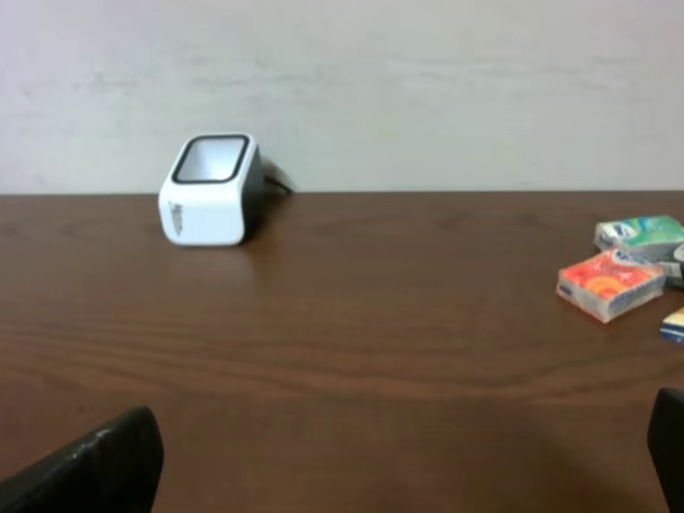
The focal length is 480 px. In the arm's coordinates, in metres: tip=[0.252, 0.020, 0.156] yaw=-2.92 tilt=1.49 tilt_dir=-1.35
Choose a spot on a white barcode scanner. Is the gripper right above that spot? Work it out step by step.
White barcode scanner: pixel (213, 188)
Where the gripper would land: below the image
Offset right in the image ≈ -0.186 m
Offset up in the image ≈ 0.394 m
Image right, in the arm's axes = (cos(yaw), sin(yaw)) = (cos(-2.92), sin(-2.92)) = (-0.976, -0.220)
Image up, in the arm's axes = (-sin(yaw), cos(yaw)) = (0.220, -0.976)
Move = offset right × image right + offset up × image up = -0.186 × (-0.976, -0.220) + 0.394 × (0.220, -0.976) = (0.268, -0.344) m
Target = tip + move = (0.252, 0.020) + (0.268, -0.344) = (0.520, -0.324) m
Distance to move = √(0.268² + (-0.344)²) = 0.436 m
Lined up (within 0.02 m)? 0.436 ≥ 0.02, so no
